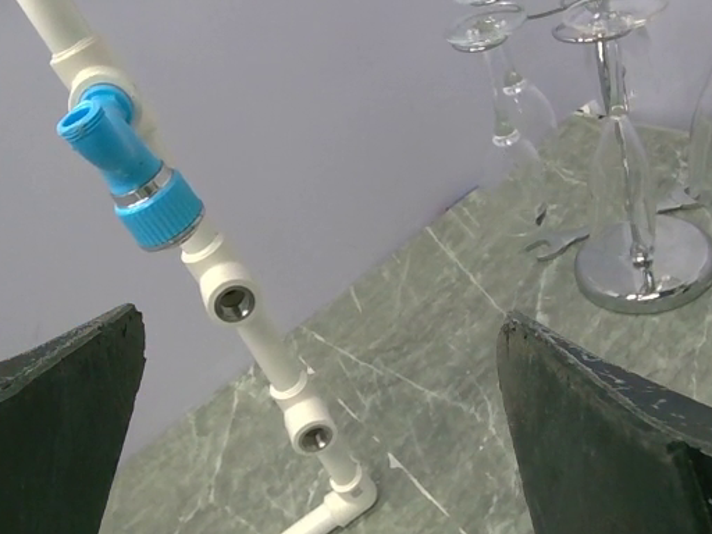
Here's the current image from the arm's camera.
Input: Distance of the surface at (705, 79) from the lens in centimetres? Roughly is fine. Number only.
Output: 81
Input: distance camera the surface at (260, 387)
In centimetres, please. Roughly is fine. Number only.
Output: 80
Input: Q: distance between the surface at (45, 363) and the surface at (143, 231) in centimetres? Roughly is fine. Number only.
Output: 20
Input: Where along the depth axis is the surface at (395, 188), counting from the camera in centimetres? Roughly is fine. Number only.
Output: 88
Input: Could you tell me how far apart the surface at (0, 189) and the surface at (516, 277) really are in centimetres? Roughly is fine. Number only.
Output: 60
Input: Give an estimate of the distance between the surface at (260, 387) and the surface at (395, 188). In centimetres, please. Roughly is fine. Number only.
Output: 34
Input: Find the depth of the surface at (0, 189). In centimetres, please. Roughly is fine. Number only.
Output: 62
